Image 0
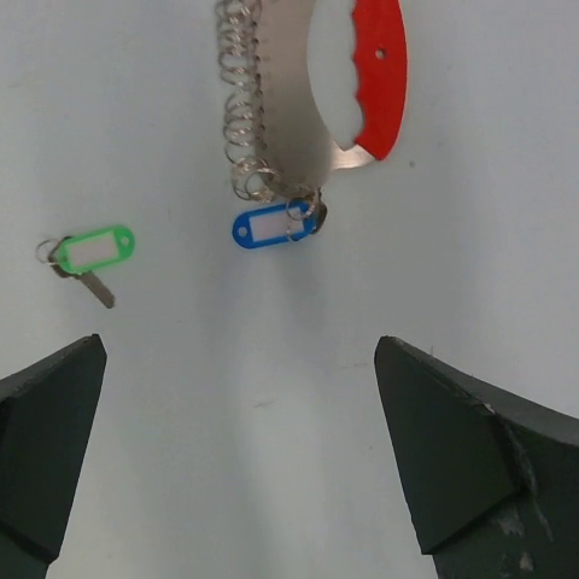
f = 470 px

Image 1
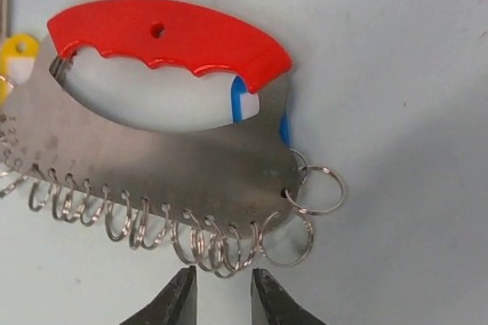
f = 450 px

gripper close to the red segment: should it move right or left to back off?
right
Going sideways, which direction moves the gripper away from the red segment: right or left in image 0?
left
